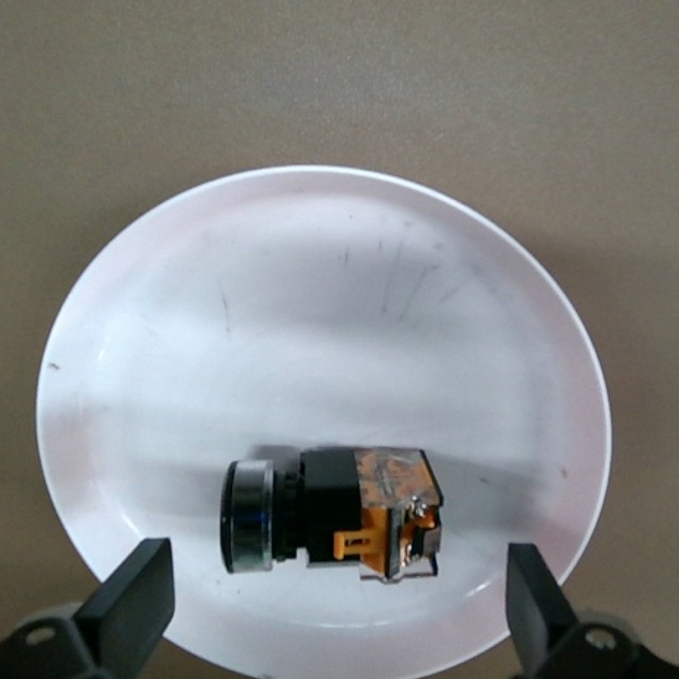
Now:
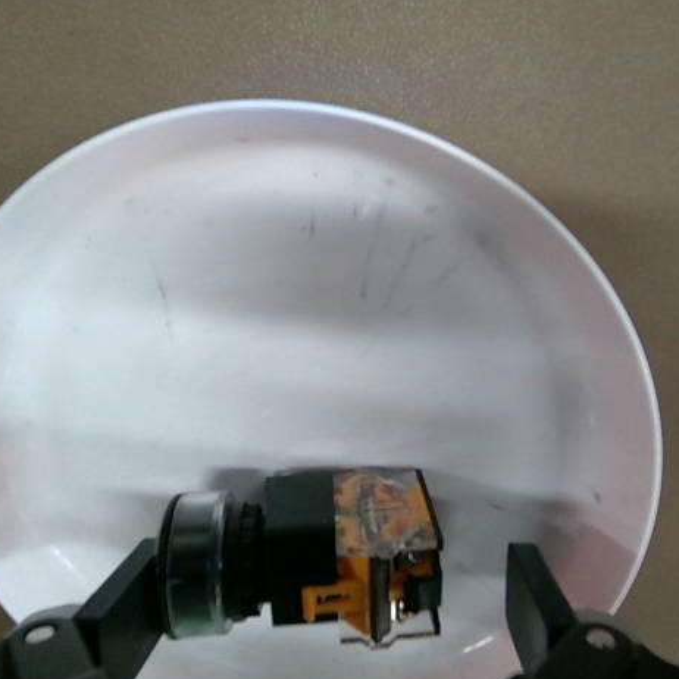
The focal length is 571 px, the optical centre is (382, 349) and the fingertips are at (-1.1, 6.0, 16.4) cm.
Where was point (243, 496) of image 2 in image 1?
[279, 469]
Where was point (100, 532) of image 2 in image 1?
[160, 497]
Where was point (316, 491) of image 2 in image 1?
[343, 462]
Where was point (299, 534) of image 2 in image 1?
[332, 491]
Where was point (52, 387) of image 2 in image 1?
[131, 378]
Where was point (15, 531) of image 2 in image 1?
[93, 495]
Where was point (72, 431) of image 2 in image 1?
[145, 413]
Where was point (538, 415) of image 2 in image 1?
[518, 407]
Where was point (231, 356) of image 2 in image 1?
[277, 355]
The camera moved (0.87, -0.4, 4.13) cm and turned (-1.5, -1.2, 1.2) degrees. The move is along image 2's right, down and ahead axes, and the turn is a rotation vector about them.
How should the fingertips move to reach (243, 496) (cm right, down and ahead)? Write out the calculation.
In image 1: (279, 469)
Lens distortion: small
Corrected for the turn = (279, 469) rotated by (1.5, 1.2, -1.2) degrees = (294, 455)
Parallax in x = 294 − 243 = 51 px
Pixels from centre = 294 − 382 = -88 px
Depth = (focal length × move right − pixels from centre × move ahead) ÷ parallax = (571 × 0.87 − (-88) × 4.13) ÷ 51 = (496.77 − (-363.44)) ÷ 51 = 860.21 ÷ 51 = 16.9 cm
Right of the camera = (x − centre x) × depth ÷ focal length = (243 − 382) × 16.9 ÷ 571 = -4.1 cm
Down from the camera = (y − centre y) × depth ÷ focal length = (496 − 349) × 16.9 ÷ 571 = 4.4 cm
Offset = (right, down, depth) − fingertips = (-4.1, 4.4, 16.9) − (-1.1, 6.0, 16.4) = (-3.0, -1.6, 0.5) cm
Between the fingers? maybe
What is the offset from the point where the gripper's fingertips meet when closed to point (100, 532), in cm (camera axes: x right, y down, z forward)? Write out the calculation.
In image 1: (160, 497)
Lens distortion: small
Corrected for the turn = (160, 497) rotated by (1.5, 1.2, -1.2) degrees = (178, 484)
Parallax in x = 178 − 100 = 78 px
Pixels from centre = 178 − 382 = -204 px
Depth = (focal length × move right − pixels from centre × move ahead) ÷ parallax = (571 × 0.87 − (-204) × 4.13) ÷ 78 = (496.77 − (-842.52)) ÷ 78 = 1339.29 ÷ 78 = 17.2 cm
Right of the camera = (x − centre x) × depth ÷ focal length = (100 − 382) × 17.2 ÷ 571 = -8.5 cm
Down from the camera = (y − centre y) × depth ÷ focal length = (532 − 349) × 17.2 ÷ 571 = 5.5 cm
Offset = (right, down, depth) − fingertips = (-8.5, 5.5, 17.2) − (-1.1, 6.0, 16.4) = (-7.4, -0.5, 0.8) cm
Between the fingers? no
